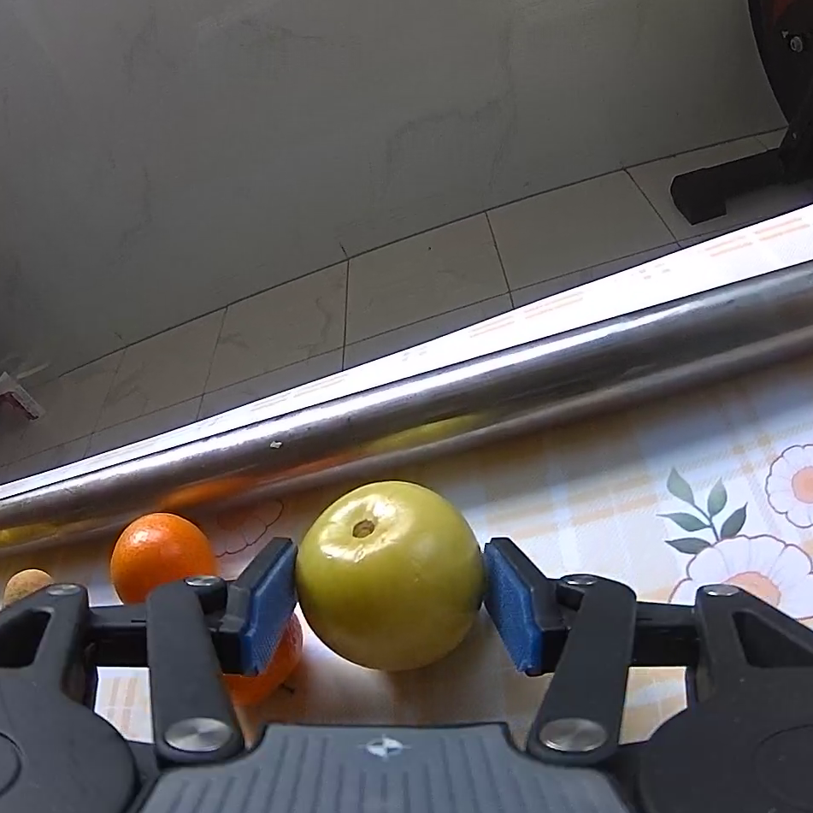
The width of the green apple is 1.5 inches.
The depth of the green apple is 4.8 inches.
